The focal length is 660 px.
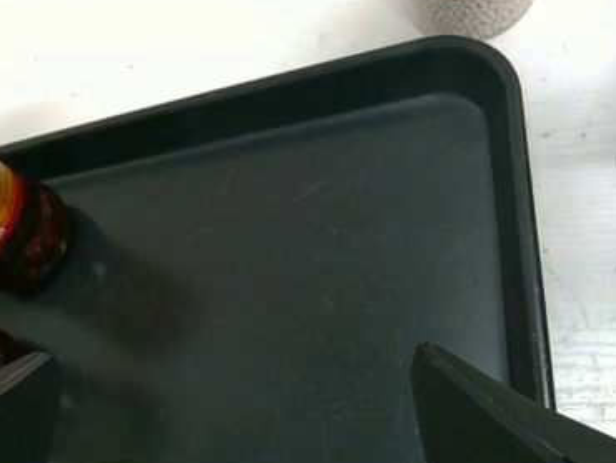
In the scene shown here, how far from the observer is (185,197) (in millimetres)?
344

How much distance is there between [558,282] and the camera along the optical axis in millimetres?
258

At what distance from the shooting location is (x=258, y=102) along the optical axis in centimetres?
33.2

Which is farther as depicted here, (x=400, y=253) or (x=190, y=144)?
(x=190, y=144)

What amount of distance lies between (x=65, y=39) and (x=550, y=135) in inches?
12.91

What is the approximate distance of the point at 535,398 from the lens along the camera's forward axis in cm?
22.0

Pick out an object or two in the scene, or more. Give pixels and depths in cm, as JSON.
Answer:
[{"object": "tray", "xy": [303, 308], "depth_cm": 29.0}]

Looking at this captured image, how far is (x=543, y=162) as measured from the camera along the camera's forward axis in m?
0.283

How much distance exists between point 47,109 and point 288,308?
0.239m

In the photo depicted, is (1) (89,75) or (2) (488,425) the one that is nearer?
(2) (488,425)

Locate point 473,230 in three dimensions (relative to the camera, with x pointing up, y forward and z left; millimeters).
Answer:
(0, 278, -68)

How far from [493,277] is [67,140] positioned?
0.802 ft

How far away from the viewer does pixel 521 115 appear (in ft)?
0.883

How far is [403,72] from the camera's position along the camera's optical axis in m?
0.311

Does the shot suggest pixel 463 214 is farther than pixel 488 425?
Yes

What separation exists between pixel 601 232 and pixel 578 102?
0.201 feet

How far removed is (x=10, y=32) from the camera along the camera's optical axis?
481 mm

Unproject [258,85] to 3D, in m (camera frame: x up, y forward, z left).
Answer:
(0.071, 0.329, 0.025)
